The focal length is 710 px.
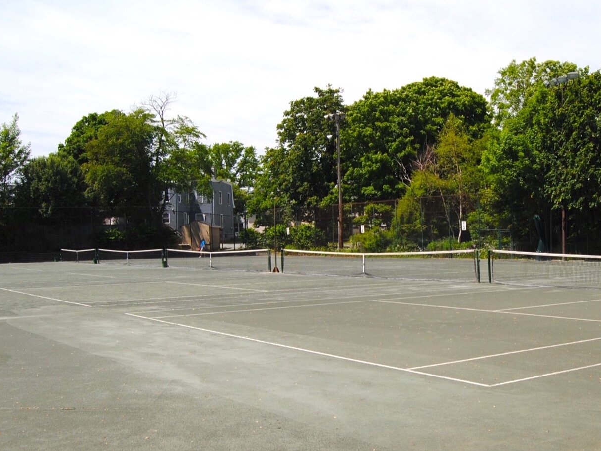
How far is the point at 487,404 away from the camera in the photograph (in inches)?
272

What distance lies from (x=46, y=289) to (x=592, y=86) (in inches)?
1166

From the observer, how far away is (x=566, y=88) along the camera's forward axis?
38.9 metres

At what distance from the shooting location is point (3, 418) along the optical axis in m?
6.60

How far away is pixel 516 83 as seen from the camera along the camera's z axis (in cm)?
5901

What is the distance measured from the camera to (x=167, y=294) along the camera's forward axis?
21327mm

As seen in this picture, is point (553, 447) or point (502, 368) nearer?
point (553, 447)

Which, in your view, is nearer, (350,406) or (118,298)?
(350,406)

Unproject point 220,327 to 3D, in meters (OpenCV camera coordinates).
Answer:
(-1.50, 1.90, 13.37)

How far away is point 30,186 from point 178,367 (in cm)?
5480

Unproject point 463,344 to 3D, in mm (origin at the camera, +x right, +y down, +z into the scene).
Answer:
(2454, 1786, 10712)

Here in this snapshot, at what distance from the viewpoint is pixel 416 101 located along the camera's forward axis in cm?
6057

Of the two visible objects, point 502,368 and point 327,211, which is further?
point 327,211

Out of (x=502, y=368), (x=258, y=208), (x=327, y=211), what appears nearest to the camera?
(x=502, y=368)

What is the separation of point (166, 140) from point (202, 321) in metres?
52.2

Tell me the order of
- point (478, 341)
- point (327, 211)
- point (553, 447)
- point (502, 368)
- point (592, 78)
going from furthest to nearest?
point (327, 211)
point (592, 78)
point (478, 341)
point (502, 368)
point (553, 447)

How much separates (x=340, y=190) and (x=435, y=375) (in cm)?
4347

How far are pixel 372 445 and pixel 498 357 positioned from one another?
4.37m

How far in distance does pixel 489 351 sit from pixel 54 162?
5601 cm

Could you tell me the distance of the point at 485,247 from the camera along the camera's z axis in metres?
43.1

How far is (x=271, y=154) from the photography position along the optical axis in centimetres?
6725

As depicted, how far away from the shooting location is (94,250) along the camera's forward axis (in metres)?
52.1

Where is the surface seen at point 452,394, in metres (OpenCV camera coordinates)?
(1.58, 1.75, 7.37)
